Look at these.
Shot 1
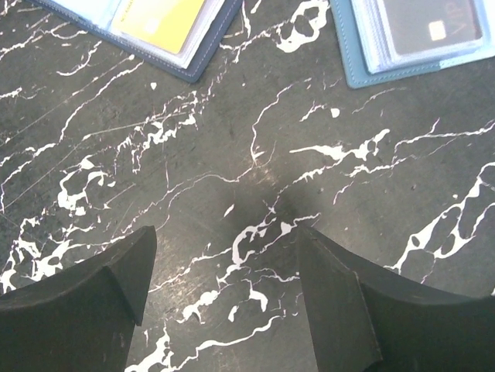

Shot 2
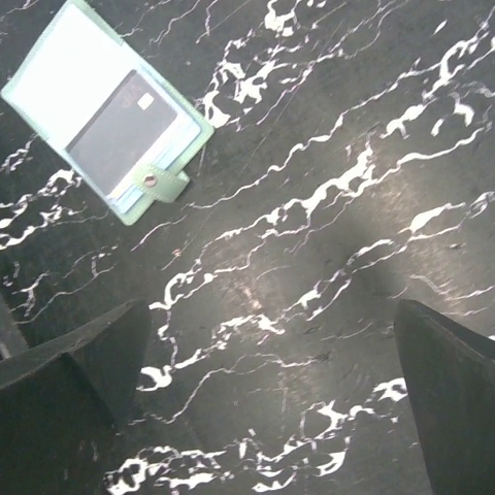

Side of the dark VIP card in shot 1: right.
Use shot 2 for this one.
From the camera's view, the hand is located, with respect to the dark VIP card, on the right.
